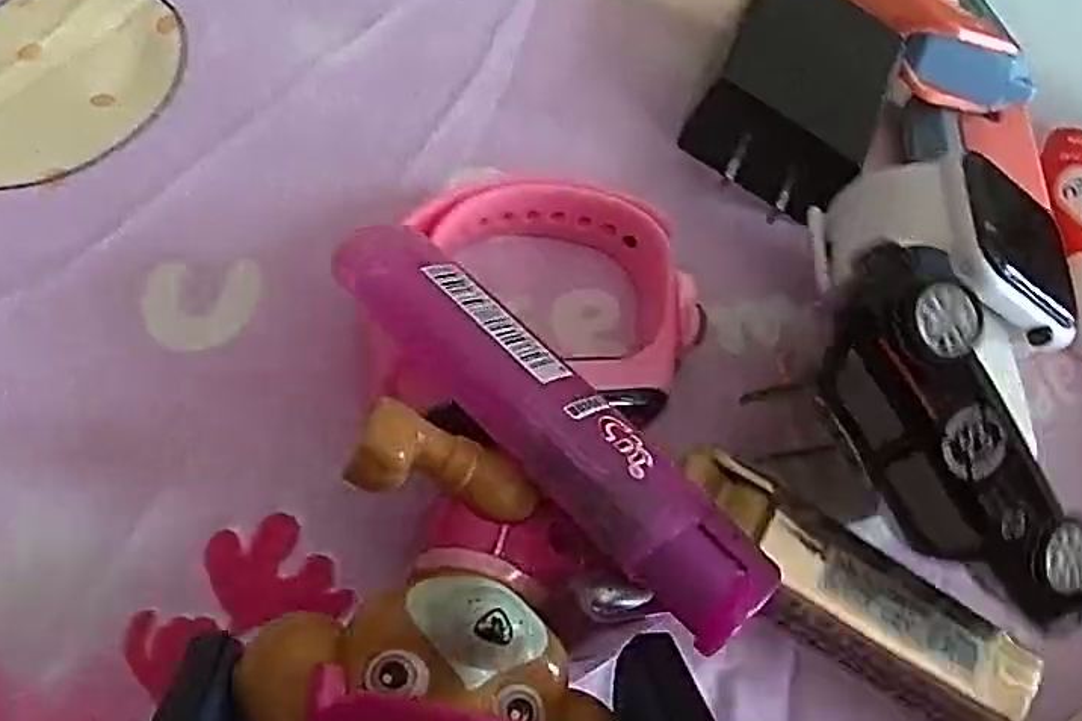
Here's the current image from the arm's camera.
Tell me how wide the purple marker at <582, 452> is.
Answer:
About 14 millimetres.
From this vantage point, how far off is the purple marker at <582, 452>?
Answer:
It's roughly 119 millimetres from the lens.
